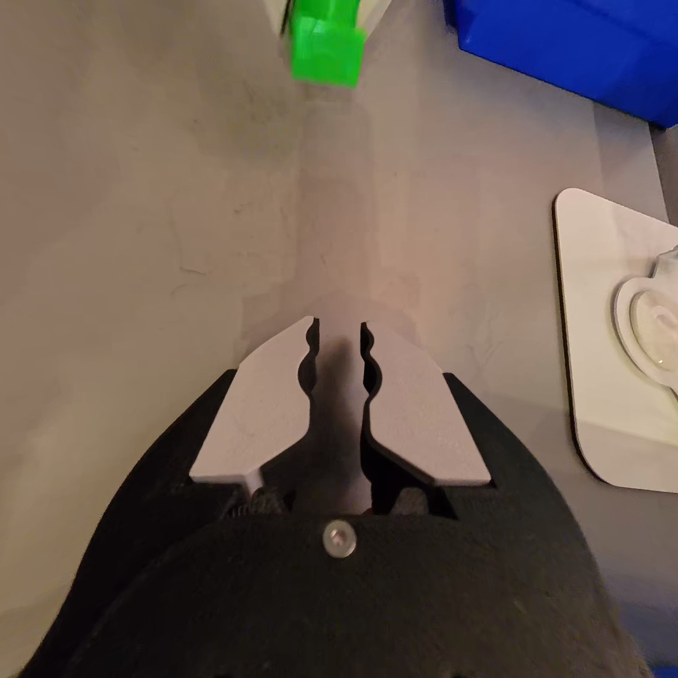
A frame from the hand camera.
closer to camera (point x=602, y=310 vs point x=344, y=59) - point x=344, y=59
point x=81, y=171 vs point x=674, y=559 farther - point x=674, y=559
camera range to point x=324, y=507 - 13.4 cm
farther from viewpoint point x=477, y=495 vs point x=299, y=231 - point x=299, y=231
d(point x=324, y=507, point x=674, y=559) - 22.9 cm
